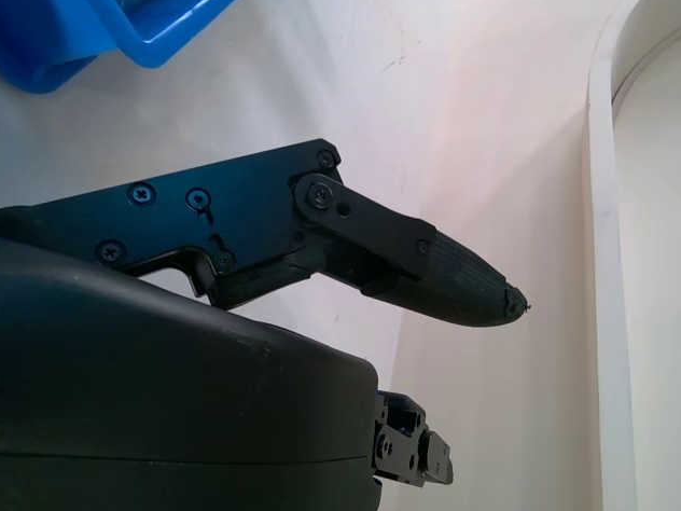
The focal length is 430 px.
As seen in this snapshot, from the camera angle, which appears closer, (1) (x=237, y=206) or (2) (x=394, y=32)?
(1) (x=237, y=206)

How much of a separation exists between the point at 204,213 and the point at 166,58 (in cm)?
10.4

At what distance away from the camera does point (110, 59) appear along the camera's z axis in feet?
0.678

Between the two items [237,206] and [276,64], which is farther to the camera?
[276,64]

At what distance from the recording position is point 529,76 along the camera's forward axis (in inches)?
22.66

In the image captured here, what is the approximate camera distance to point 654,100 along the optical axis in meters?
0.563

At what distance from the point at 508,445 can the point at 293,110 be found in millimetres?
375

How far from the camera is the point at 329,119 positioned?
1.233 feet

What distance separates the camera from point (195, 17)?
0.159m

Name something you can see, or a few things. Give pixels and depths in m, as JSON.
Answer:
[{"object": "tray", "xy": [94, 39], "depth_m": 0.147}]

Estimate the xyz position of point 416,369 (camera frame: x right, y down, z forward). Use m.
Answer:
(0.086, 0.128, 0.476)

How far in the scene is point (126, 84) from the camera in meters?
0.213

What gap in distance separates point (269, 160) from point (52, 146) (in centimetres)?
15.0

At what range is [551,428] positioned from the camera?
0.406m

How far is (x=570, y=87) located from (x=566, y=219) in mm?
195

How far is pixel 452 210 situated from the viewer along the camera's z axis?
0.543 m

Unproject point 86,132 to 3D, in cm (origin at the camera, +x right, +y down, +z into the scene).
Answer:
(-11.7, -5.7, 19.6)

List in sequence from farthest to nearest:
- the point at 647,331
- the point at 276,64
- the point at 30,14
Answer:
1. the point at 647,331
2. the point at 276,64
3. the point at 30,14
